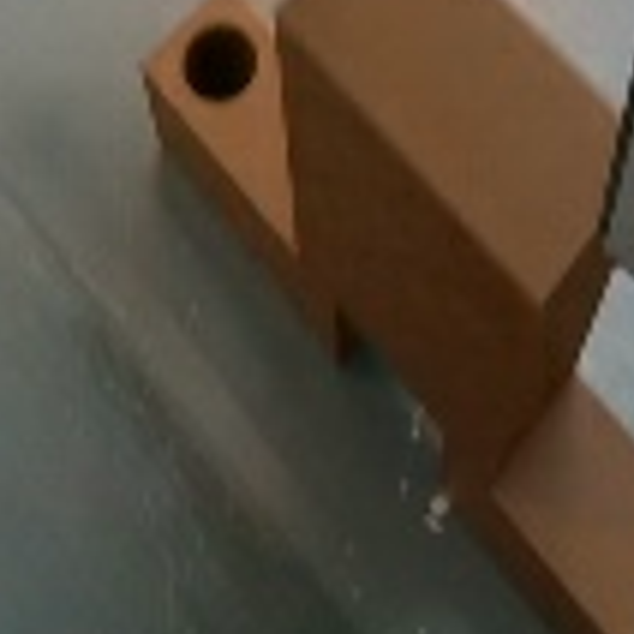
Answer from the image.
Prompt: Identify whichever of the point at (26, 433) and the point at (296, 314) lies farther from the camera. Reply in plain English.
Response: In this photo, of the point at (26, 433) and the point at (296, 314), the more distant one is the point at (296, 314).

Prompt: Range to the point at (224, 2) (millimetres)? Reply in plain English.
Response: The camera sees the point at (224, 2) at a depth of 246 mm.

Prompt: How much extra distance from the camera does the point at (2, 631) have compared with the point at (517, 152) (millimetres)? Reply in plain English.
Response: The range offset of the point at (2, 631) beyond the point at (517, 152) is 26 mm.

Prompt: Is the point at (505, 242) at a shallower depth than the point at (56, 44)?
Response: Yes.

